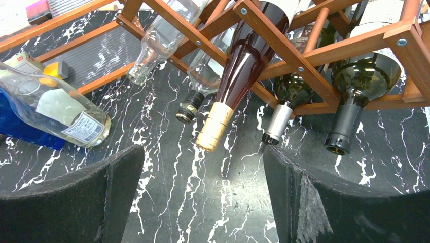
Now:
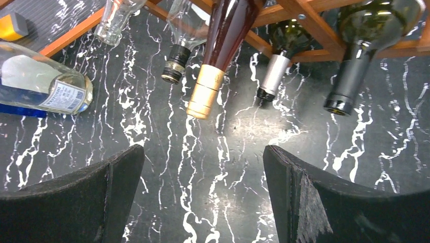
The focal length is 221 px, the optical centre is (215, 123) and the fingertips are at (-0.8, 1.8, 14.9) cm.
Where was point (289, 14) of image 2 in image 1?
[291, 68]
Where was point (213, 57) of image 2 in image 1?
[224, 96]
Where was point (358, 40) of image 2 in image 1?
[350, 88]
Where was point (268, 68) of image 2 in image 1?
[273, 116]
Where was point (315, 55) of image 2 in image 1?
[315, 107]
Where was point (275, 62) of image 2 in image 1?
[279, 110]
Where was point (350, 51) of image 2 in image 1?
[344, 98]
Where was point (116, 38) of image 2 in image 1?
[143, 79]
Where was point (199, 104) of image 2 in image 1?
[208, 135]
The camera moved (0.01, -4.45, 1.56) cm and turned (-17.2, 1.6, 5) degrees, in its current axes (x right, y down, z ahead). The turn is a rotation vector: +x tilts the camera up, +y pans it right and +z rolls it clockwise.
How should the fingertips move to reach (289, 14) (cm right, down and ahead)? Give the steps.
In image 1: (291, 68)
Lens distortion: small
With the camera's turn undone = (291, 68) rotated by (17.2, -1.6, -5) degrees = (285, -17)
Shift in y = -17 − 14 = -31 px
Pixels from centre = -17 − 123 = -140 px
Depth = (focal length × move down − pixels from centre × move ahead) ÷ shift = (221 × (-4.45) − (-140) × 1.56) ÷ (-31) = (-983.45 − (-218.4)) ÷ (-31) = -765.05 ÷ (-31) = 24.7 cm
Right of the camera ≈ 8.4 cm
Down from the camera ≈ -12.3 cm
Offset = (right, down, depth) − fingertips = (8.4, -12.3, 24.7) − (-0.8, 1.8, 14.9) = (9.2, -14.1, 9.8) cm
Is that point where the fingertips would close? no
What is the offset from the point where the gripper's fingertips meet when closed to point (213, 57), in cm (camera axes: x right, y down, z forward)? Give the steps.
In image 1: (224, 96)
Lens distortion: small
With the camera's turn undone = (224, 96) rotated by (17.2, -1.6, -5) degrees = (213, 23)
Shift in y = 23 − 57 = -34 px
Pixels from centre = 23 − 123 = -100 px
Depth = (focal length × move down − pixels from centre × move ahead) ÷ shift = (221 × (-4.45) − (-100) × 1.56) ÷ (-34) = (-983.45 − (-156)) ÷ (-34) = -827.45 ÷ (-34) = 24.3 cm
Right of the camera = (x − centre x) × depth ÷ focal length = (213 − 215) × 24.3 ÷ 221 = -0.2 cm
Down from the camera = (y − centre y) × depth ÷ focal length = (57 − 123) × 24.3 ÷ 221 = -7.3 cm
Offset = (right, down, depth) − fingertips = (-0.2, -7.3, 24.3) − (-0.8, 1.8, 14.9) = (0.6, -9.1, 9.4) cm
Is that point where the fingertips would close? no
